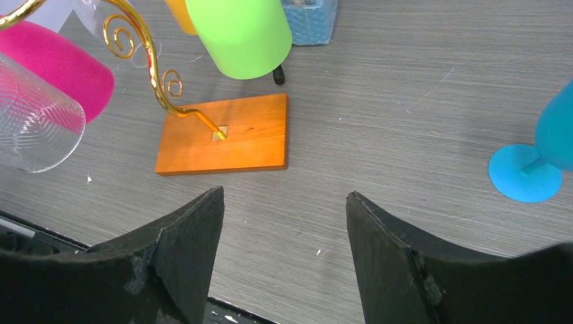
the blue box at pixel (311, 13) left-right relation to gripper ... right
the blue box depth along approach from fingertips (centimetres) ... 38.1
